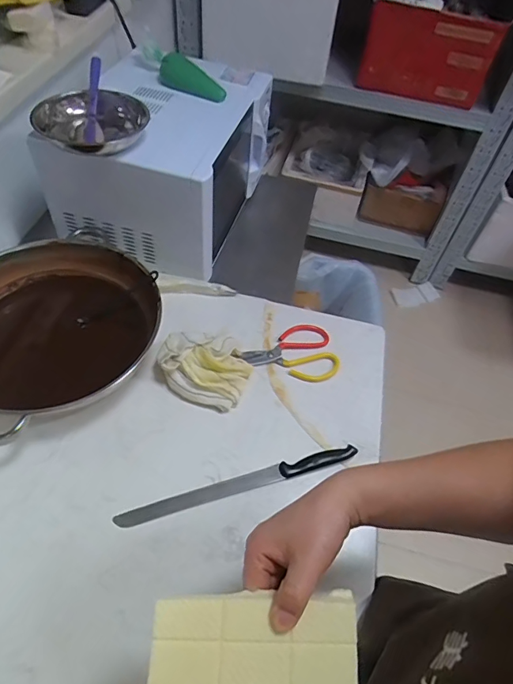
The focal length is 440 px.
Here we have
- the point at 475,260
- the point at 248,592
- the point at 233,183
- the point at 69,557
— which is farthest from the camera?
the point at 475,260

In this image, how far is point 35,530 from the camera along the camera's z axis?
61.7 cm

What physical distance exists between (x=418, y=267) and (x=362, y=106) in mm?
851

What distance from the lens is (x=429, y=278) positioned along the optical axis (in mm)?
2126

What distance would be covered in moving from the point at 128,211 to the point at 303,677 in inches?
28.98

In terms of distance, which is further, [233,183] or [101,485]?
[233,183]

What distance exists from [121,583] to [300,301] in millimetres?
1009

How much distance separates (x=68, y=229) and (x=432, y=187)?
5.123 feet

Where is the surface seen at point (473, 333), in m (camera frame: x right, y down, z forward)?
(0.990, -0.041, 2.029)

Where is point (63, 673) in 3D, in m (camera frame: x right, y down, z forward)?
(-0.230, 0.394, 0.528)

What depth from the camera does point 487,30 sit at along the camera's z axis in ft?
3.849

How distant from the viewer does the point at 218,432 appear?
2.369ft

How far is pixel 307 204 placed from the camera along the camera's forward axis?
1212 millimetres

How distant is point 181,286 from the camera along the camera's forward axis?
87.5 centimetres

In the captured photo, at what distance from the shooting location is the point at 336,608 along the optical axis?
363mm

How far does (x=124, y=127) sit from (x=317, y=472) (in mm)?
675

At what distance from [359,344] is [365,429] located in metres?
0.187

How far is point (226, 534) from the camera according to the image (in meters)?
0.627

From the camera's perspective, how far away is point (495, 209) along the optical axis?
5.749 ft

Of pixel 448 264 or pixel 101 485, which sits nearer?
pixel 101 485

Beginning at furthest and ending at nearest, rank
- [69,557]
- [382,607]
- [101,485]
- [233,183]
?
1. [233,183]
2. [101,485]
3. [69,557]
4. [382,607]

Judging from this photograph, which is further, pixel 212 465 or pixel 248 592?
pixel 212 465

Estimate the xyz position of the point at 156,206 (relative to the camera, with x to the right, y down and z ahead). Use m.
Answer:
(-0.178, -0.242, 0.791)
